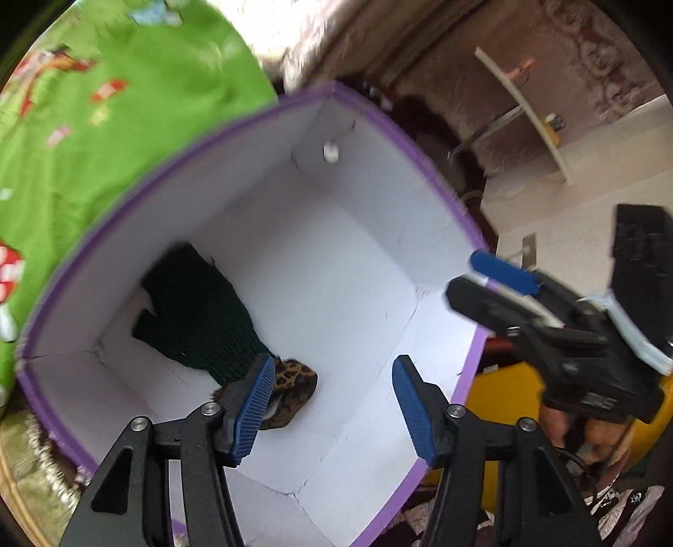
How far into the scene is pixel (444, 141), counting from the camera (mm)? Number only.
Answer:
1353
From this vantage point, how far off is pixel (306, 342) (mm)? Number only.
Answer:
244
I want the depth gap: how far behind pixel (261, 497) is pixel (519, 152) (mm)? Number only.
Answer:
950
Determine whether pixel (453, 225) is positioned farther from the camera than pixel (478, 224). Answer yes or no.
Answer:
no
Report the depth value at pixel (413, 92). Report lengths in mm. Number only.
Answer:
1179
